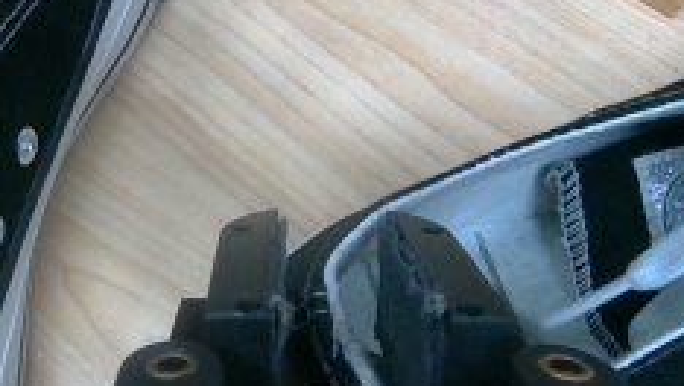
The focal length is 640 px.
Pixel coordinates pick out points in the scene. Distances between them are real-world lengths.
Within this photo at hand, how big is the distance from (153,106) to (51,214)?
1.72 inches

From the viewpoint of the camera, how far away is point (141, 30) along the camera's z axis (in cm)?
19.0

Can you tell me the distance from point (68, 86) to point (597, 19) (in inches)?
6.50

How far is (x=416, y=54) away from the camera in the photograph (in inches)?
8.08

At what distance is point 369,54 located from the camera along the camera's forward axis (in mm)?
203

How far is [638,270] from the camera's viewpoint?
0.415 feet

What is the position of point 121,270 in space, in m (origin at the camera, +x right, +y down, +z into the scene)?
(-0.061, 0.021, 0.168)

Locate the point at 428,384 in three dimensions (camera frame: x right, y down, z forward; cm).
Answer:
(1.1, 2.4, 7.9)

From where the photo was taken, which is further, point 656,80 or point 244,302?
point 656,80

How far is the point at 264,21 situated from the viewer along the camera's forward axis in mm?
203

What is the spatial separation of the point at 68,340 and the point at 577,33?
7.09 inches

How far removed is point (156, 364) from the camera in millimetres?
71

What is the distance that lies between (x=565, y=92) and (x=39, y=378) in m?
0.175

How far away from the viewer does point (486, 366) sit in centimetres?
7.9

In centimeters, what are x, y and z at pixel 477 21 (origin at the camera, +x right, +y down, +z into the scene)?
(4.2, -5.4, 21.2)

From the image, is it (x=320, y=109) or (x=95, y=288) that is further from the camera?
(x=320, y=109)

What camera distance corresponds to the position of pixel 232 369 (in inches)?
3.04

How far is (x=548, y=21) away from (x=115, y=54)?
0.445 ft

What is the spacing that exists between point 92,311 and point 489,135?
126 mm

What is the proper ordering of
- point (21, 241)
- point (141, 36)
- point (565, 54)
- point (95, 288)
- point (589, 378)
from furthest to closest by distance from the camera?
1. point (565, 54)
2. point (141, 36)
3. point (95, 288)
4. point (21, 241)
5. point (589, 378)

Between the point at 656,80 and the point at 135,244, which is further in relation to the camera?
the point at 656,80

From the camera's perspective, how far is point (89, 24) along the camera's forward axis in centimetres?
15.6

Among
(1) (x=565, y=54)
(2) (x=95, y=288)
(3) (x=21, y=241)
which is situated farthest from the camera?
(1) (x=565, y=54)
